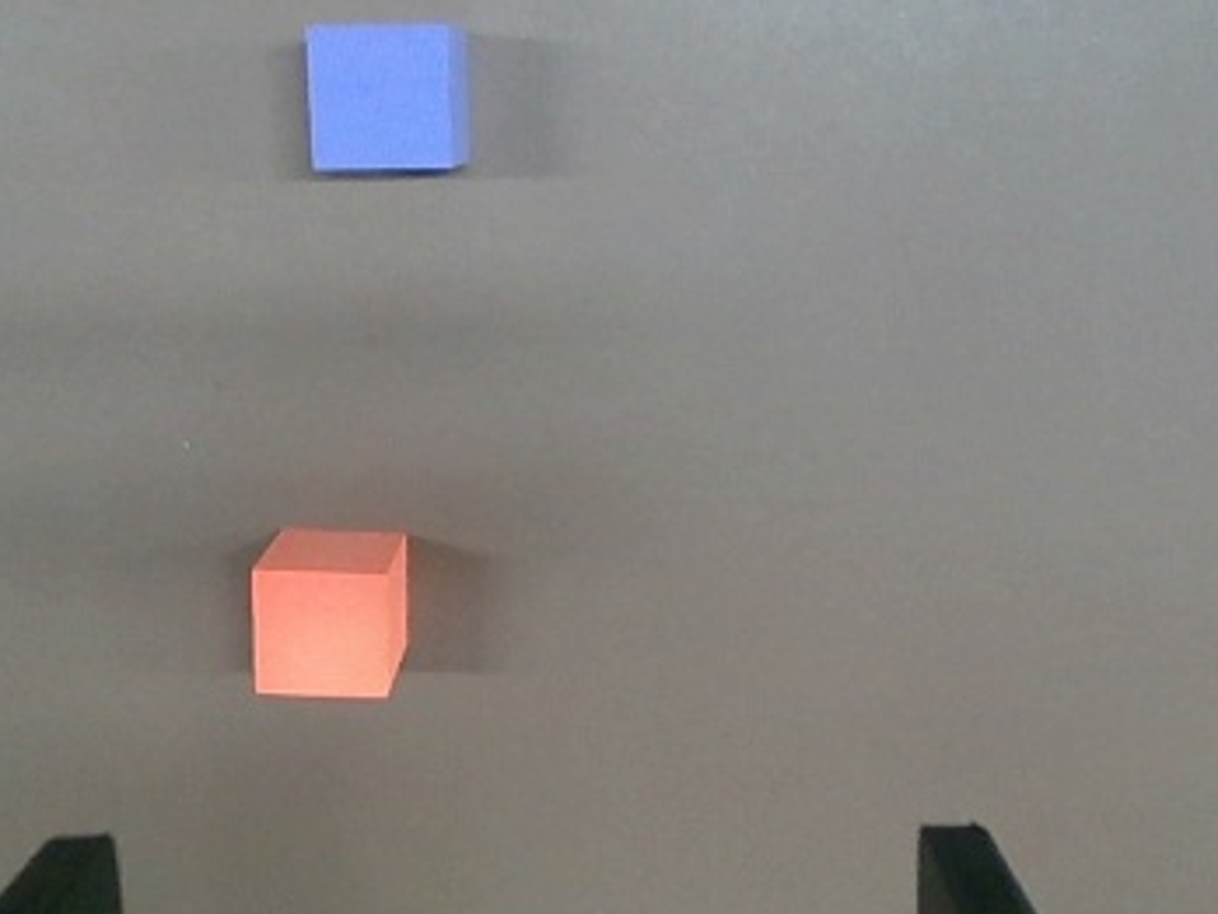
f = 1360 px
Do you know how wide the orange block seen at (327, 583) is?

around 2.7 inches

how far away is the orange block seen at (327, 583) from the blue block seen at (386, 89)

around 8.8 inches

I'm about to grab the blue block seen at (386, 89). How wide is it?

around 2.6 inches

